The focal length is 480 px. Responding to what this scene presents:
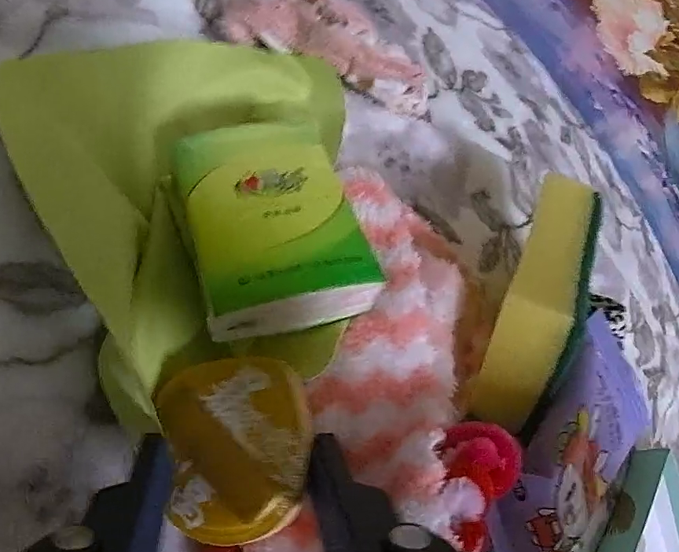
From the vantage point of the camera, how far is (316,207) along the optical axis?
0.132m

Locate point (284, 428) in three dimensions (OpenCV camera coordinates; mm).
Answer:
(-12, 36, 110)

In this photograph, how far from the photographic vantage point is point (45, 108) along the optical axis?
13.0 centimetres

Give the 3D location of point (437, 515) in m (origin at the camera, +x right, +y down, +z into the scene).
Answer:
(0.025, 0.055, 0.102)

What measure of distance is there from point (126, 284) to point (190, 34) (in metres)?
0.120

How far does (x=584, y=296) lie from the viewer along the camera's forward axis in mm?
159

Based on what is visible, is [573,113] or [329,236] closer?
[329,236]

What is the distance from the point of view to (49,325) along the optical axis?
0.122 metres

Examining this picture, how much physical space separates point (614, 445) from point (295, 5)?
0.212 metres

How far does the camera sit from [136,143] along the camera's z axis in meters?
0.146

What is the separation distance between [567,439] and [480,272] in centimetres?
10.6

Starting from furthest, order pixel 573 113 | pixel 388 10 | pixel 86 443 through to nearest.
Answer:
pixel 573 113, pixel 388 10, pixel 86 443

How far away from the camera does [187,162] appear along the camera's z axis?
0.447ft

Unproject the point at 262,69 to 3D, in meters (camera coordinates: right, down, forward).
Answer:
(-0.027, -0.082, 0.178)

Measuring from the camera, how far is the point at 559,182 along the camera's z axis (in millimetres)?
191

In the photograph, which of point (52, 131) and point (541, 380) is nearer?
point (52, 131)

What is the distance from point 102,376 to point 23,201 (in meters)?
0.063

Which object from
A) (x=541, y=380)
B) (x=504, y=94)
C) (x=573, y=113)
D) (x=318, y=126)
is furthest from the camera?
(x=573, y=113)

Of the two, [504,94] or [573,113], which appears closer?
[504,94]

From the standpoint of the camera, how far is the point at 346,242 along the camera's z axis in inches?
5.07

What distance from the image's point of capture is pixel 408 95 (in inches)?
7.96

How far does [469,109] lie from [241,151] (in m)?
0.186

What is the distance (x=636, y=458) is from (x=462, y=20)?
33.1cm
